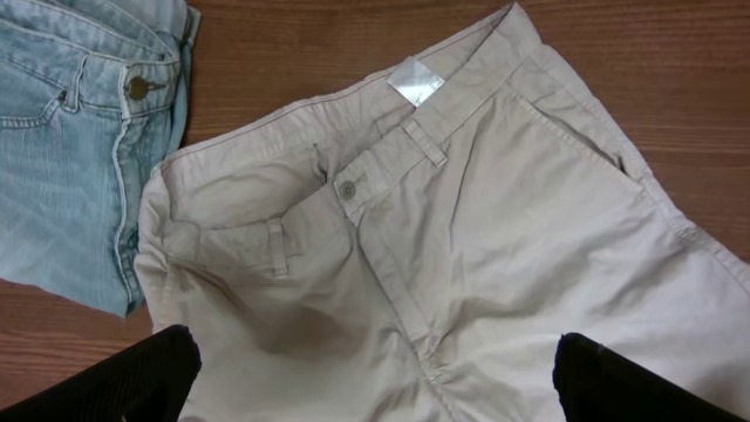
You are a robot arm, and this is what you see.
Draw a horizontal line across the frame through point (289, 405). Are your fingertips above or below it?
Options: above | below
above
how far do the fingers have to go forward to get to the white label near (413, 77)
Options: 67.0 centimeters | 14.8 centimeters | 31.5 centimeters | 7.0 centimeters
31.5 centimeters
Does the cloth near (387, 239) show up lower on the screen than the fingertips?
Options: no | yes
no
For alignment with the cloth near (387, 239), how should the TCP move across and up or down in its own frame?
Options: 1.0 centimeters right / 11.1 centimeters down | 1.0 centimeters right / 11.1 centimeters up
1.0 centimeters right / 11.1 centimeters down
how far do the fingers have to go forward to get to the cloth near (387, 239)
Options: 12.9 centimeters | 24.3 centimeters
24.3 centimeters
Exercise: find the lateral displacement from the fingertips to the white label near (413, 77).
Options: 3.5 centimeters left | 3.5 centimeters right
3.5 centimeters right
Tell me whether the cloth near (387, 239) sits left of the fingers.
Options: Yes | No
No
